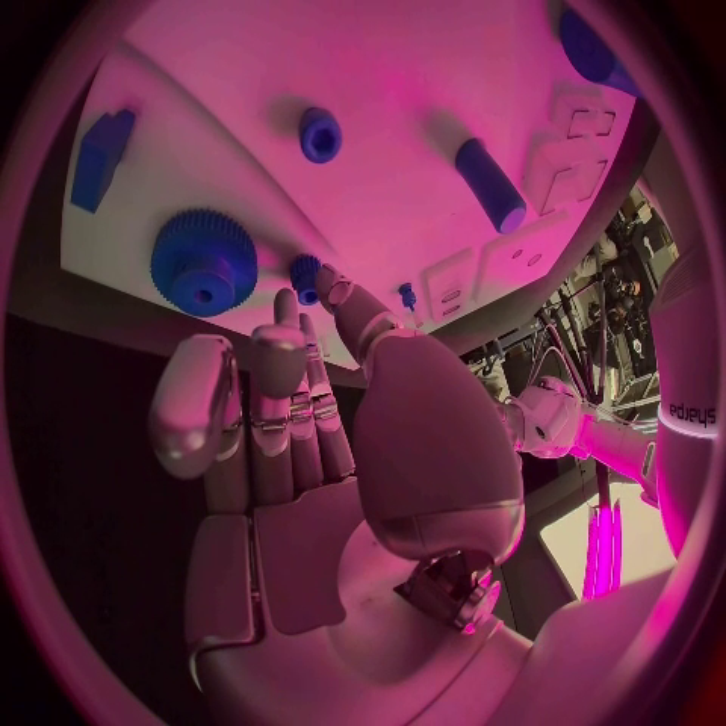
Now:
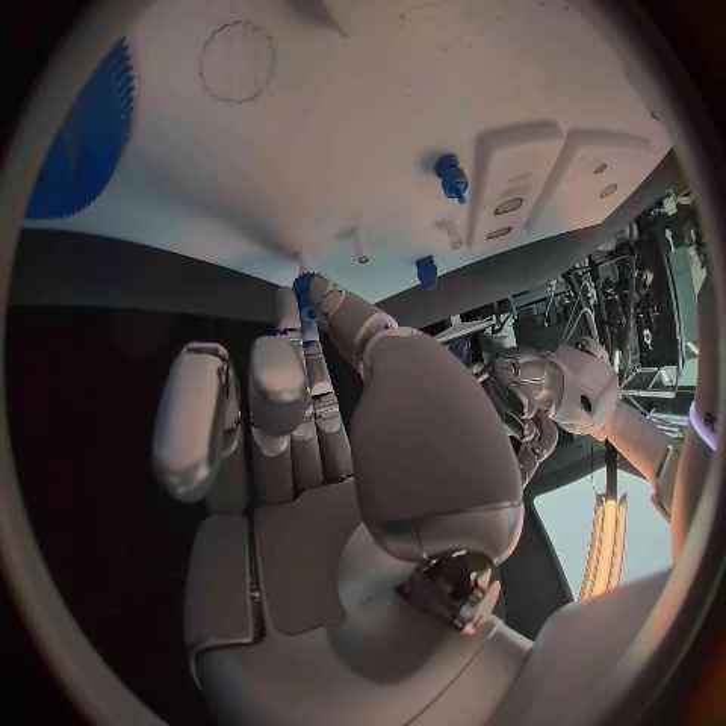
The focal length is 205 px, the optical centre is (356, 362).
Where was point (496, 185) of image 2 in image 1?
[438, 290]
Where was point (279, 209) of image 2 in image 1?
[312, 320]
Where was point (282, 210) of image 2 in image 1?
[314, 320]
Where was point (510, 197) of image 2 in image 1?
[450, 292]
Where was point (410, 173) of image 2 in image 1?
[384, 296]
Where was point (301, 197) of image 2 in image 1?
[325, 314]
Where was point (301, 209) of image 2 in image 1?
[324, 319]
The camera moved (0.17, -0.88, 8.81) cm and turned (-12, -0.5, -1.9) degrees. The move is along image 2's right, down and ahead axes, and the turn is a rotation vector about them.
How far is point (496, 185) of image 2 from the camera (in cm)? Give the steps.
Same point in image 1: (438, 290)
Lens distortion: too large to triangulate
Estimated depth ≈ 8.9 cm
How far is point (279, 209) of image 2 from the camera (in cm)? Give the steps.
Same point in image 1: (312, 320)
Lens distortion: too large to triangulate
Estimated depth ≈ 8.9 cm
